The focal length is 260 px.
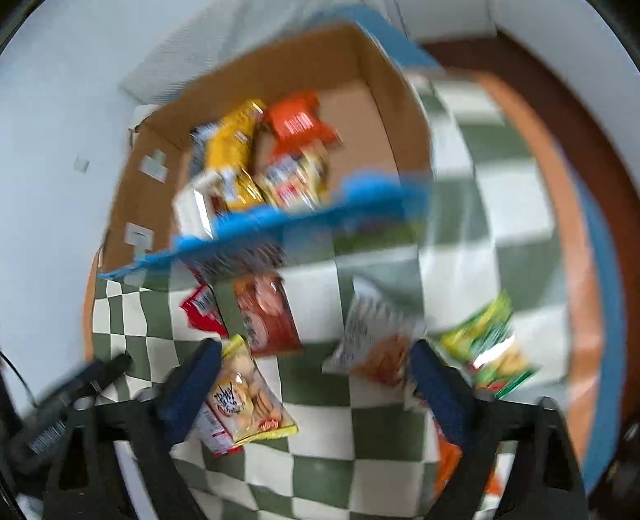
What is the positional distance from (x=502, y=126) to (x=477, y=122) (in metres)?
0.033

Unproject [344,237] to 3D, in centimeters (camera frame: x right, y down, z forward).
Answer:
(1.9, -1.8, 19.8)

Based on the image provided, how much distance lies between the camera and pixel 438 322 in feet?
0.687

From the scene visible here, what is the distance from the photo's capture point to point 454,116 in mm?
235

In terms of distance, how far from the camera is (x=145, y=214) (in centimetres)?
29.2

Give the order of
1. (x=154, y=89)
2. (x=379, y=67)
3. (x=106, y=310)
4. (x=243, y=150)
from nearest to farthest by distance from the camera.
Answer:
(x=379, y=67) → (x=243, y=150) → (x=106, y=310) → (x=154, y=89)

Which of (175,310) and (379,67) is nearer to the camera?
(379,67)

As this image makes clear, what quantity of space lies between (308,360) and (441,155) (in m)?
0.250

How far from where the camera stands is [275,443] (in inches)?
9.69

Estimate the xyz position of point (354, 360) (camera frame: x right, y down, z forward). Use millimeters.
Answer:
(33, 94, 227)

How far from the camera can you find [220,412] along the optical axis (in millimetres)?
268

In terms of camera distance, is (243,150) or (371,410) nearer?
(371,410)

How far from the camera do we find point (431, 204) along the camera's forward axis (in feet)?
0.743

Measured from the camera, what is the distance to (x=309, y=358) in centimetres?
24.2

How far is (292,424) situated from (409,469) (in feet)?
0.466

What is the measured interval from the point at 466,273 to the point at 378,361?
0.116m

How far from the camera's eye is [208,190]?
257 millimetres

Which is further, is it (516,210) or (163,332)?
(163,332)

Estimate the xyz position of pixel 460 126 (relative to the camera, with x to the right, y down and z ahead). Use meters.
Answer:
(0.159, -0.151, 0.229)

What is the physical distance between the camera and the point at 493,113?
222 millimetres

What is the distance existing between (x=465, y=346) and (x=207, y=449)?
0.362 metres

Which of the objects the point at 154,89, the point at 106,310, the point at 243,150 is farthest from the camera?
the point at 154,89

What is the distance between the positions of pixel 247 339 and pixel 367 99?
330 millimetres
